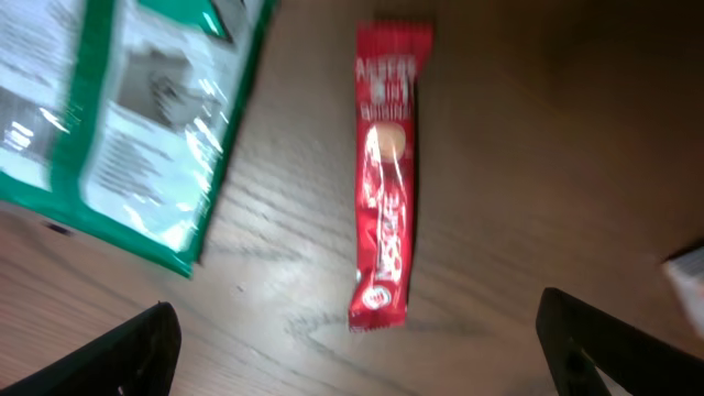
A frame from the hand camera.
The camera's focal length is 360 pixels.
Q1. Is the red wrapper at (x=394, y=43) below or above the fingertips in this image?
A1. above

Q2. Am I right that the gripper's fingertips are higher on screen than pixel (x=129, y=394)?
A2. yes

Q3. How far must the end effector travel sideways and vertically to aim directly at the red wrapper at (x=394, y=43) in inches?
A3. right: 0.8 inches, up: 2.6 inches

